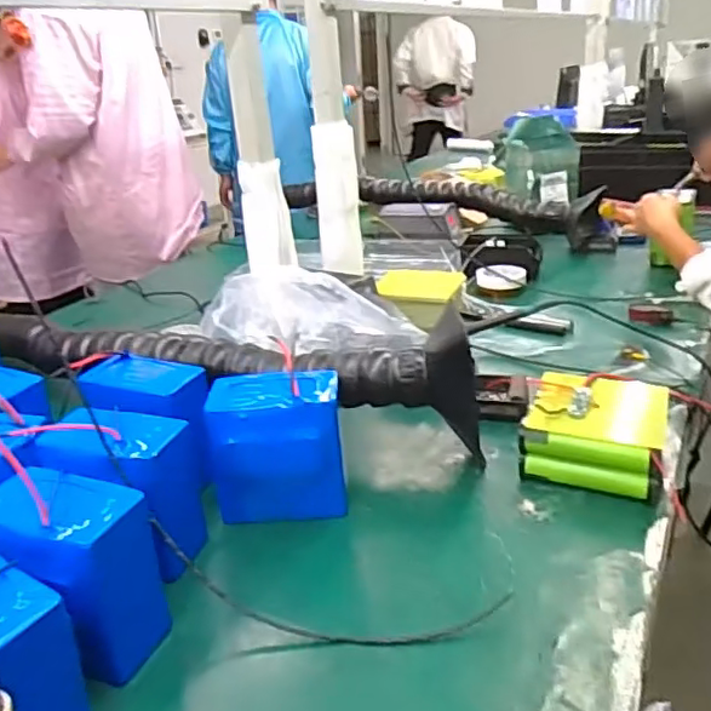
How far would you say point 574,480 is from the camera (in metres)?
0.784

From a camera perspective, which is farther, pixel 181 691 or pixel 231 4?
pixel 231 4

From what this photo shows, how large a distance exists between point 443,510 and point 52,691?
43.2cm

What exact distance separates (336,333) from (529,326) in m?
0.403

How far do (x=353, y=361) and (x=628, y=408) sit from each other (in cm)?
32.1

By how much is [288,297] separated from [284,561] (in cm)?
32.7

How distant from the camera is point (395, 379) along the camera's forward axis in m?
0.832

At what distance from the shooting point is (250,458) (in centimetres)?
75.9

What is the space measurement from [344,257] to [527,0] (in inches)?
51.72

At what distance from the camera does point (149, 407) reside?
72.5 centimetres

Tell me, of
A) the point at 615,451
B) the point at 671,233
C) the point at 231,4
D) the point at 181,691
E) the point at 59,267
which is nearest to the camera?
the point at 181,691

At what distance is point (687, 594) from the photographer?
1.585 m

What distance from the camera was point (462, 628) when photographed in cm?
63.3

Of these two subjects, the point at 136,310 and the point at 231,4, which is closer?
the point at 231,4

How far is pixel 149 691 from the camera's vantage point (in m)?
0.612

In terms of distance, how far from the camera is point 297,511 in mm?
779

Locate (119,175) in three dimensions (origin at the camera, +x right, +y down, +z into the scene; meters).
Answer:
(-0.670, -0.511, 1.901)

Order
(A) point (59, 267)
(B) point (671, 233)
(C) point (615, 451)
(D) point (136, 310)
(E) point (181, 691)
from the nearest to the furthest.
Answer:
(E) point (181, 691) → (C) point (615, 451) → (B) point (671, 233) → (D) point (136, 310) → (A) point (59, 267)

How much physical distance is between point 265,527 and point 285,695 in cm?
22.4

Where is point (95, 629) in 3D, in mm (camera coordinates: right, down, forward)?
(-207, 215, 570)

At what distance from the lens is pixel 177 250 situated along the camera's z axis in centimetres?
208.3

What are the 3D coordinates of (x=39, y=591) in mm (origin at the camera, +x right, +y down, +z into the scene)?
(-224, 165, 504)

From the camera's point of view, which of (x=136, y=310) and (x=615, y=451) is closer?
(x=615, y=451)
